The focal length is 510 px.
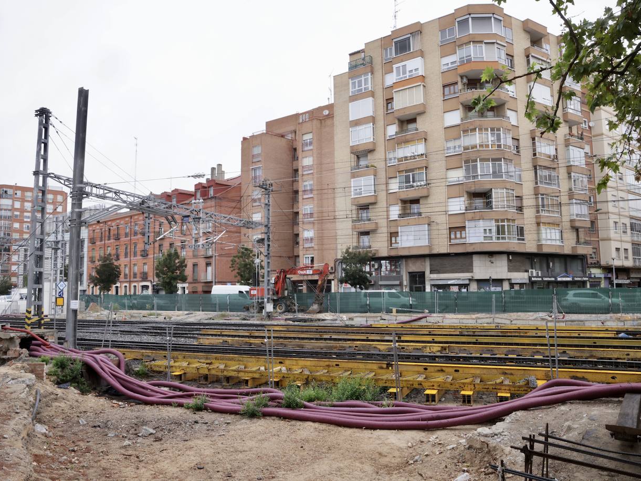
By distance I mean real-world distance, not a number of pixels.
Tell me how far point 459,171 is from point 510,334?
94.8 ft

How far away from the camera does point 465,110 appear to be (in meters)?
47.0

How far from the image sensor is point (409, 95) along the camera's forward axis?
163ft

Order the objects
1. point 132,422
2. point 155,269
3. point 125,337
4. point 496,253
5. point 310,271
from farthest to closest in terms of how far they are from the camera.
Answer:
point 155,269
point 496,253
point 310,271
point 125,337
point 132,422

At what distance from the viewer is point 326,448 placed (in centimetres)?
739

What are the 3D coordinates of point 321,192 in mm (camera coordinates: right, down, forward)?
(100, -5432, 57996)

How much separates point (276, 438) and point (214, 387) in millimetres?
5571

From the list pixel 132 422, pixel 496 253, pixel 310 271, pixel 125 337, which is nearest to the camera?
pixel 132 422

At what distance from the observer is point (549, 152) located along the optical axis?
4940cm

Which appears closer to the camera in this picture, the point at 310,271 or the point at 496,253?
the point at 310,271

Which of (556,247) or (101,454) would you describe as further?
(556,247)

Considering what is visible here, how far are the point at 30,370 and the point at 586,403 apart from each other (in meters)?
10.9

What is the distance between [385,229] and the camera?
50.0 m

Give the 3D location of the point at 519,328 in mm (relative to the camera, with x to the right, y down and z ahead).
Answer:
(8436, 3733, 21783)

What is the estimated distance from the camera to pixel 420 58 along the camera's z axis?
4914 cm

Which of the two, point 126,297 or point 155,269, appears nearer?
point 126,297

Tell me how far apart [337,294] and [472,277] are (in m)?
14.4

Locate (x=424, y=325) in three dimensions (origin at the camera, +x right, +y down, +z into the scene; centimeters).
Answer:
(470, 384, 2299)

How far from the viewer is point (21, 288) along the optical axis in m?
56.2

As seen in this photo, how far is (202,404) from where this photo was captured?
9945mm

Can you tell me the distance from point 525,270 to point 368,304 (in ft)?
61.3

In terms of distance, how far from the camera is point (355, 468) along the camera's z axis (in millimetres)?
6649

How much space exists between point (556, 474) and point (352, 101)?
5151 cm
